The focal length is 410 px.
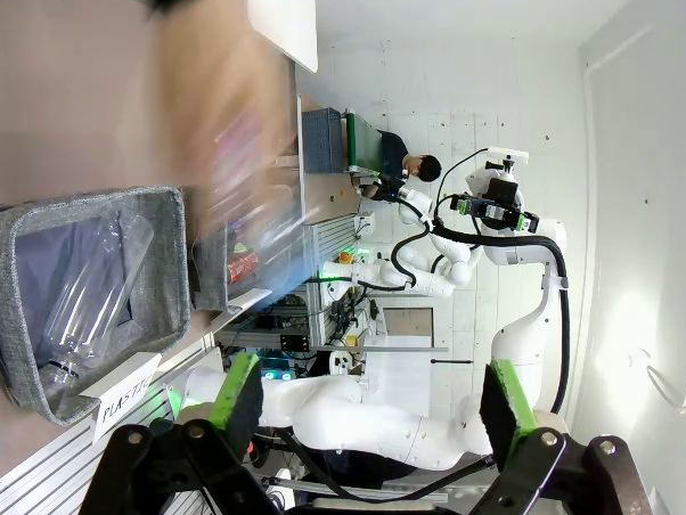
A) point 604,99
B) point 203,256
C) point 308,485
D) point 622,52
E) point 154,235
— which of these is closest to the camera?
point 154,235

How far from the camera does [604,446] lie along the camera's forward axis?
3.35 inches

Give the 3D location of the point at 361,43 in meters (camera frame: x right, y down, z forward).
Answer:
(0.151, -1.751, 3.082)

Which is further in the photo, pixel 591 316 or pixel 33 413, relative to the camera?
pixel 591 316

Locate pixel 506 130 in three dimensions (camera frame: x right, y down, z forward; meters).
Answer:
(1.285, -1.005, 2.984)

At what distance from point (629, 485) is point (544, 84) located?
11.432 feet

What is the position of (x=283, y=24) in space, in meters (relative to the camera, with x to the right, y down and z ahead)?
(-0.197, -0.765, 1.201)

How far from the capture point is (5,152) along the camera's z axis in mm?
339

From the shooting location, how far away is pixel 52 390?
15.08 inches

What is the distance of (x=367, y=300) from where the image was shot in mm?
2703

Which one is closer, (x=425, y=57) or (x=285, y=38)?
(x=285, y=38)

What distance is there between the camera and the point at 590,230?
9.625 ft

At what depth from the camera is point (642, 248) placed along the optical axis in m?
2.21

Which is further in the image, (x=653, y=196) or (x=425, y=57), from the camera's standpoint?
(x=425, y=57)

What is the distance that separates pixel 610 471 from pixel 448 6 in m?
3.11

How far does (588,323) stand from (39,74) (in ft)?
12.21

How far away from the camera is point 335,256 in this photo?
2.24 m

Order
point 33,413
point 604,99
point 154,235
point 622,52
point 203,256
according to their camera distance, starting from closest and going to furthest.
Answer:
1. point 33,413
2. point 154,235
3. point 203,256
4. point 622,52
5. point 604,99

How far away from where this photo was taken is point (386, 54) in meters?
3.06

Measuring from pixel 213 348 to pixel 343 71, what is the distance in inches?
111.85

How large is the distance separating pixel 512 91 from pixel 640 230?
4.805 feet

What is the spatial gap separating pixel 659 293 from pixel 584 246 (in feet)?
3.39

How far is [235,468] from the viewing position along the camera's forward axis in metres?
0.09
